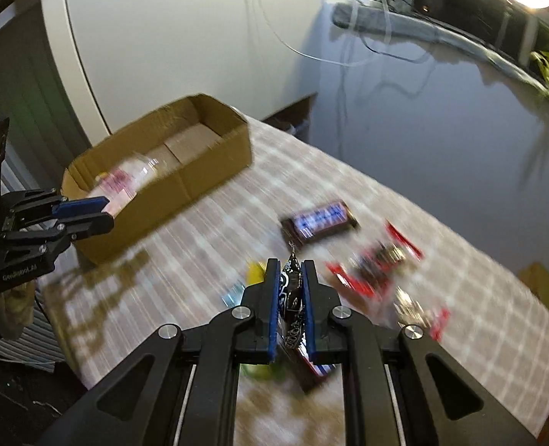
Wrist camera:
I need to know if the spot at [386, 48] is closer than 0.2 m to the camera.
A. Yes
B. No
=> B
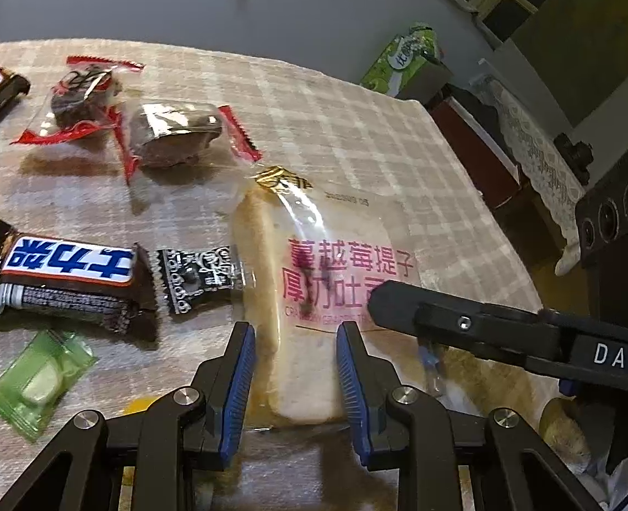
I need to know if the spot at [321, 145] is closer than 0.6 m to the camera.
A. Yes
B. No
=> A
